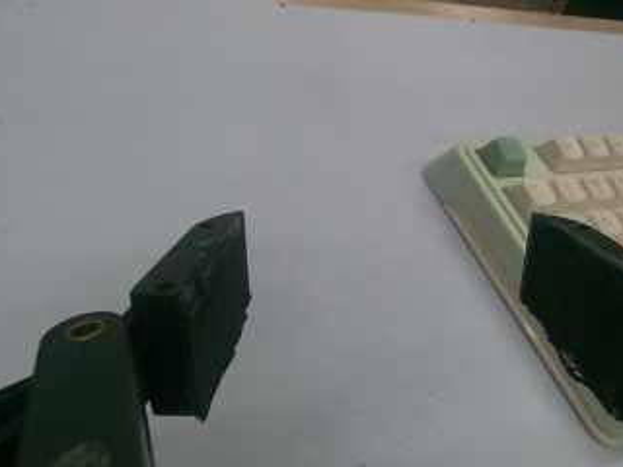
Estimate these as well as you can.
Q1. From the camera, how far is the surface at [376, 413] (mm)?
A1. 138

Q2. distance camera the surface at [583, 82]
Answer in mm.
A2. 360

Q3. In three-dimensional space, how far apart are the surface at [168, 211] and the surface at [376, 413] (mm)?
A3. 117

